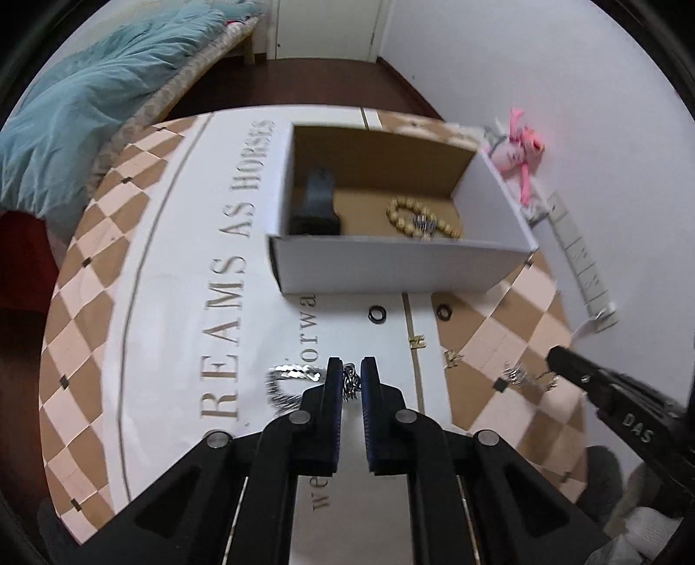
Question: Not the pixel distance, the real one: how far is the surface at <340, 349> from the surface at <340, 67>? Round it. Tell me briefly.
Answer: A string stretched from the surface at <340, 349> to the surface at <340, 67> would measure 224 centimetres.

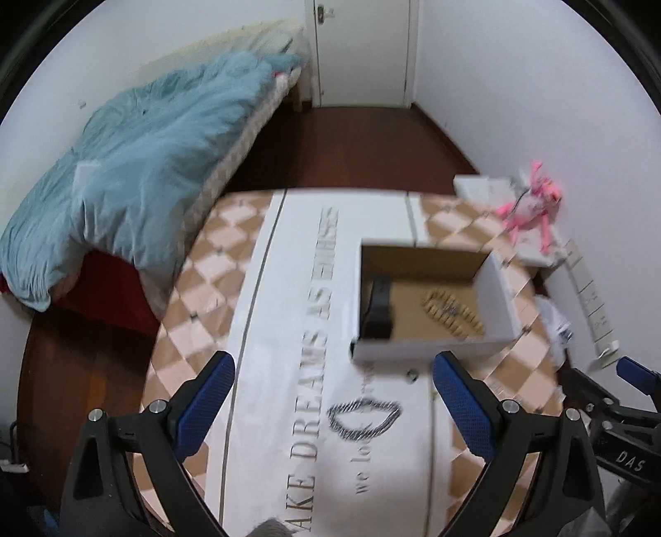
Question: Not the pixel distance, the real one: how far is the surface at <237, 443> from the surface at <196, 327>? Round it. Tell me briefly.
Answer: A string stretched from the surface at <237, 443> to the surface at <196, 327> would measure 16 centimetres.

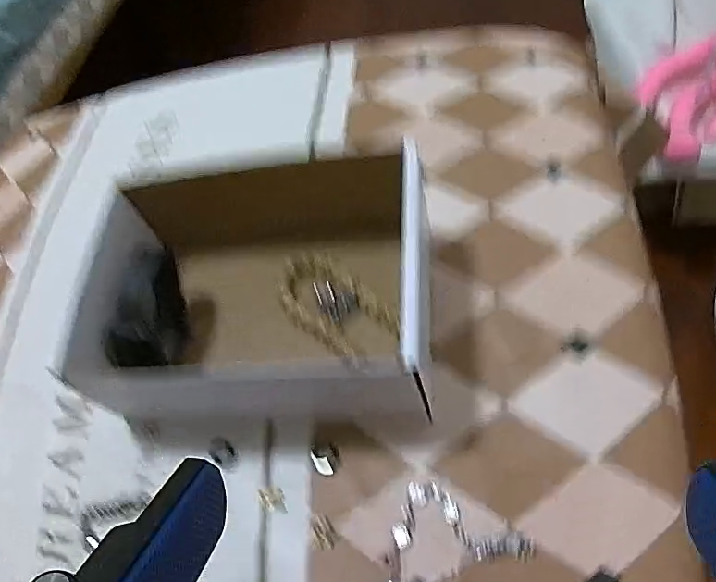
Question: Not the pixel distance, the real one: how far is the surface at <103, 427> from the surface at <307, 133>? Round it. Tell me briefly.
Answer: A string stretched from the surface at <103, 427> to the surface at <307, 133> would measure 24 centimetres.

